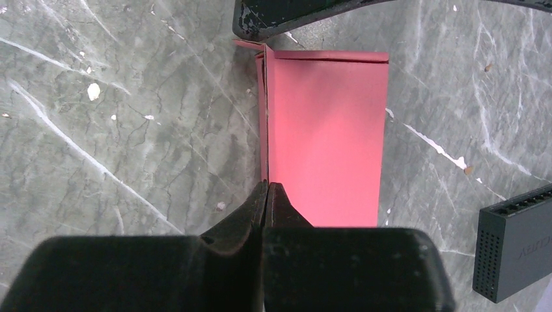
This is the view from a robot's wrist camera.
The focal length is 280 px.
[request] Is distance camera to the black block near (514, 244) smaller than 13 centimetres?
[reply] no
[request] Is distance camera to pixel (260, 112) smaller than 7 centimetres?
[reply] no
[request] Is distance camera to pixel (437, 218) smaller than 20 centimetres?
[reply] no
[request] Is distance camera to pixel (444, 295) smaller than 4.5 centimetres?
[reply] yes
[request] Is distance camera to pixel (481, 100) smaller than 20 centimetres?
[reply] no
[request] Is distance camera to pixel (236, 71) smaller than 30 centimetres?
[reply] yes
